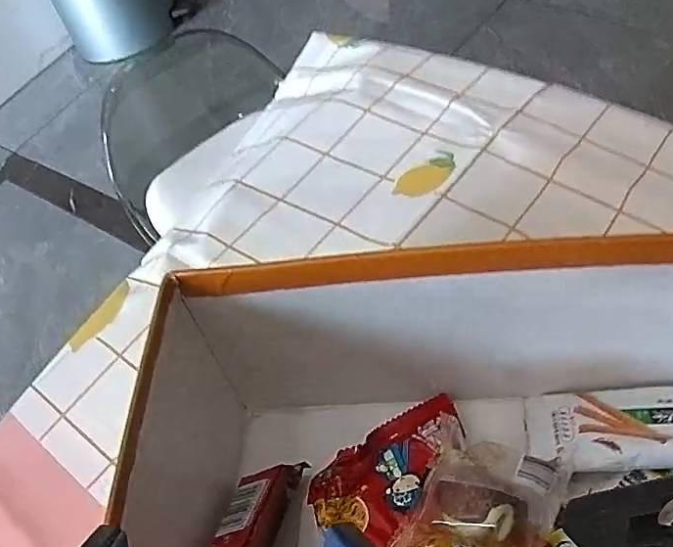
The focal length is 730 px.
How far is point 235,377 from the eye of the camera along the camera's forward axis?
0.33m

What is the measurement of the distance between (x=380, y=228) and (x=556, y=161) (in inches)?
4.71

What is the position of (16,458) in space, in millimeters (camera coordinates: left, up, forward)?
(177, -101, 366)

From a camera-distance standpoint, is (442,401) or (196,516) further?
(442,401)

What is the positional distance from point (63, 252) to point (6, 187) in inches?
10.91

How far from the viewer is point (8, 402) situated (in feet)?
3.09

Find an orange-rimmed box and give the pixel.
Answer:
[418, 260]

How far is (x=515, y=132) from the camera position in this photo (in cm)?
45.7

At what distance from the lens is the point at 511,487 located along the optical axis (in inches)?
10.36

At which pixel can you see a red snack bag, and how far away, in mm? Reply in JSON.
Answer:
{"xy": [378, 485], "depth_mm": 291}

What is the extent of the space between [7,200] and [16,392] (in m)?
0.46

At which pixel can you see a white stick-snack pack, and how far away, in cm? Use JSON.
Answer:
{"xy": [661, 422], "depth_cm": 28.5}

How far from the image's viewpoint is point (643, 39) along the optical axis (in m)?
1.17

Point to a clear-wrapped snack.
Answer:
(475,507)

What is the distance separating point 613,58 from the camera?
1147 millimetres

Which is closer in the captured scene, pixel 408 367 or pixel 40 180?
pixel 408 367

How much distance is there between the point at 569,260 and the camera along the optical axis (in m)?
0.26

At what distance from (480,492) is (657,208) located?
224 millimetres

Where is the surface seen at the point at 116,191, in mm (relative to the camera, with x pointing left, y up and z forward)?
(354, 139, 1145)

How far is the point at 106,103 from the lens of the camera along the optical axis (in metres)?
1.31
